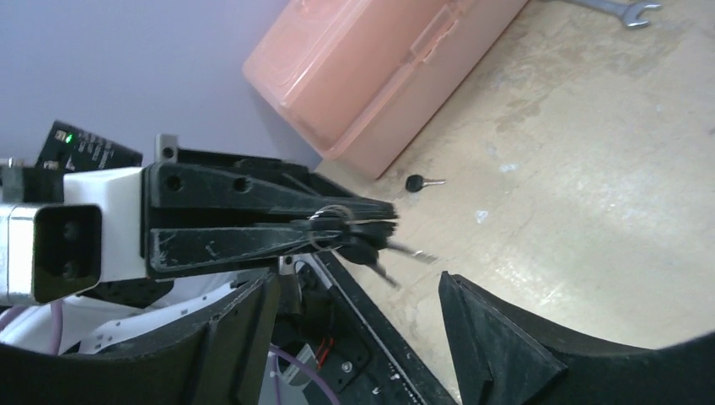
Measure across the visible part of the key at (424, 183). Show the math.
Actual size ≈ 5.6 cm
Edge pixels: (405, 183), (443, 183)
Size in pixels = 443 − 405 = 38 px
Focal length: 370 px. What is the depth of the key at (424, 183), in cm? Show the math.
Depth = focal length × actual size ÷ size in pixels = 370 × 5.6 ÷ 38 = 54.5 cm
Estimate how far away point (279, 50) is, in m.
0.491
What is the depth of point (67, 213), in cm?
15.9
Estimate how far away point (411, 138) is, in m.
0.567
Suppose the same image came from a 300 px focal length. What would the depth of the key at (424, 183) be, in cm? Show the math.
Depth = focal length × actual size ÷ size in pixels = 300 × 5.6 ÷ 38 = 44.2 cm
